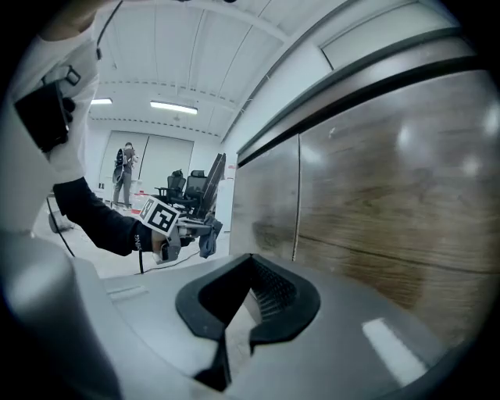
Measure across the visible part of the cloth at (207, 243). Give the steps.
Real span: about 12.2 cm
Opposite edges: (204, 257), (214, 218)
Apparent span = sqrt((214 - 204)^2 + (257 - 218)^2) = 40 px
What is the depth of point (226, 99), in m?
2.196
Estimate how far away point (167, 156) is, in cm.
303.8
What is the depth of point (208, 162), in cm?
359.1
